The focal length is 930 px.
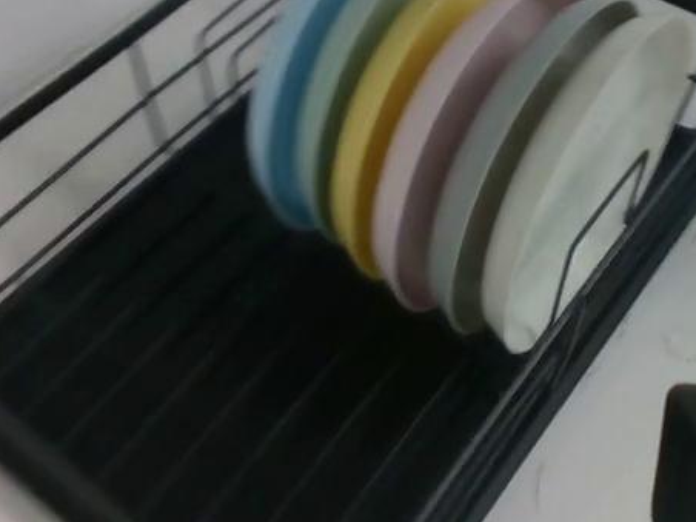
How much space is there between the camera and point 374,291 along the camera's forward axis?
517 mm

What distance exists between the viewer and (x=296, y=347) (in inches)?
19.97

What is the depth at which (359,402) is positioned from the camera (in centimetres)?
48.2

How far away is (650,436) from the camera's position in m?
0.47

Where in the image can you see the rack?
[128, 382]

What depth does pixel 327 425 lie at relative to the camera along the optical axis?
47.9cm

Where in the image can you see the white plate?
[604, 167]

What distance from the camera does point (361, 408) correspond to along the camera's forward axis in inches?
18.90
